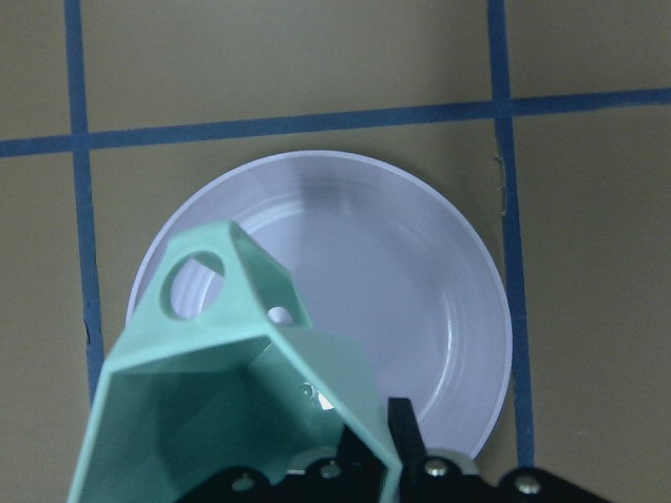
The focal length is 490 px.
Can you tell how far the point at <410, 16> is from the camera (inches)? approx. 10.8 in
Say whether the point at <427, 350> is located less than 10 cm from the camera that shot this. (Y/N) N
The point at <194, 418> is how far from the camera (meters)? approx. 0.170 m
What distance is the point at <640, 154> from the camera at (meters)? approx. 0.269 m
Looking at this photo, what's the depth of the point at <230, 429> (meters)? approx. 0.188 m
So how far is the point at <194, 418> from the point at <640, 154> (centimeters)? approx. 26.4 cm
